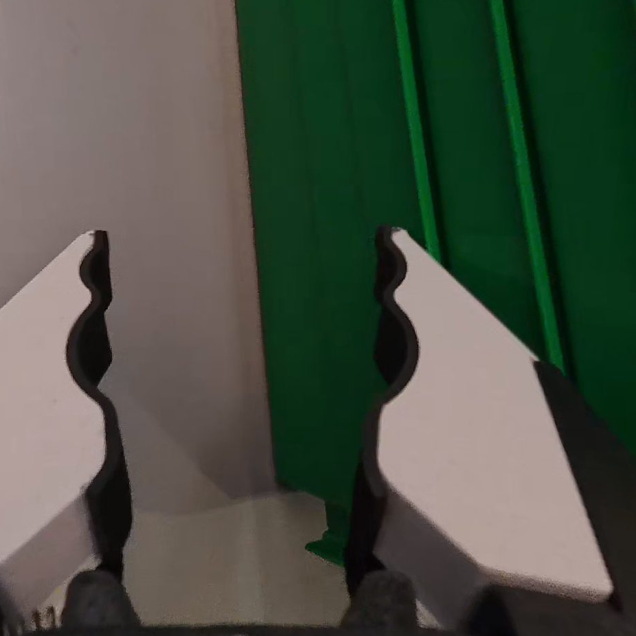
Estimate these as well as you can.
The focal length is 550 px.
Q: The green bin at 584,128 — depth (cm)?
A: about 11.5 cm
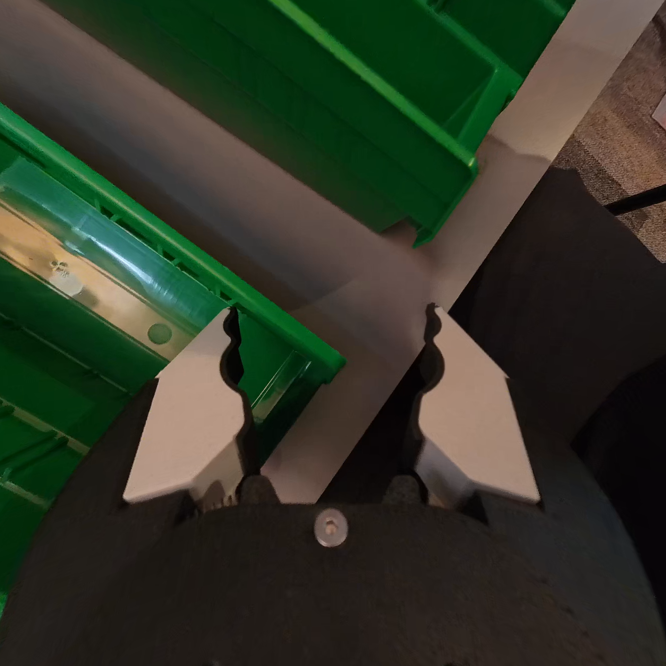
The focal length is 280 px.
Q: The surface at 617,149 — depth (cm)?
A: about 101.9 cm
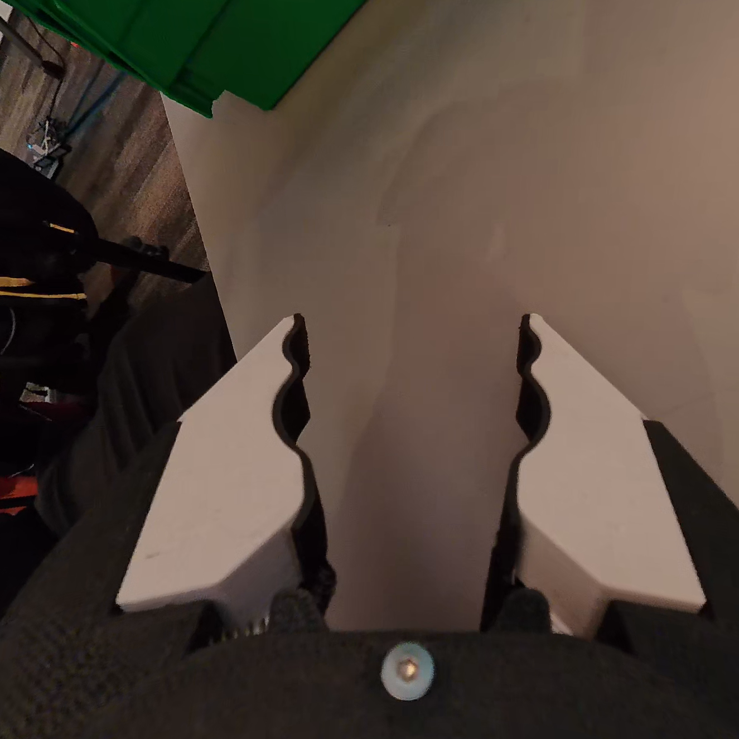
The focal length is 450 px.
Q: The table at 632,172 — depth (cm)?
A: about 13.1 cm
